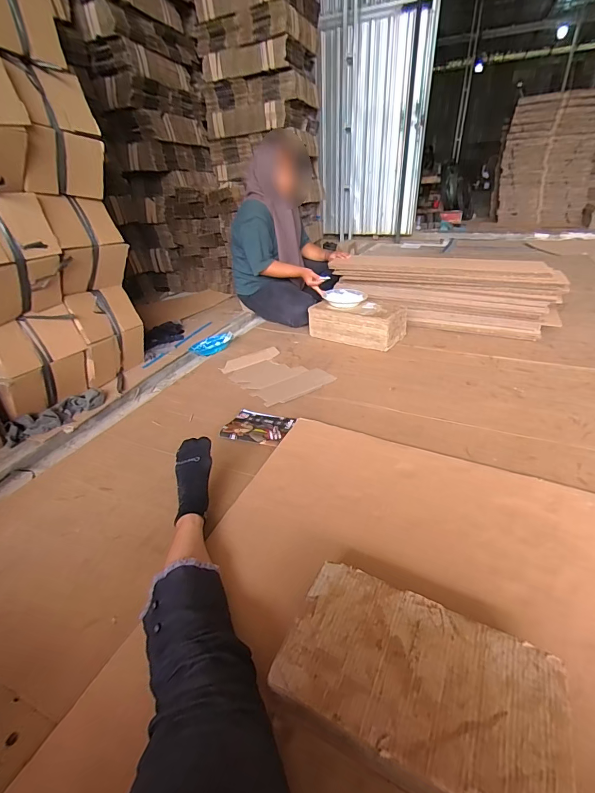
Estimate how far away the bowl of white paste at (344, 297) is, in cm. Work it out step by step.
Opposite edges: (323, 297), (366, 299)
True span ≈ 20.2 cm
Apparent span = √((366 - 323)² + (299 - 297)²) = 43 px
Focal length ≈ 380 px
Depth = focal length × true span / apparent span = 380 × 20.2 / 43 = 178.5 cm
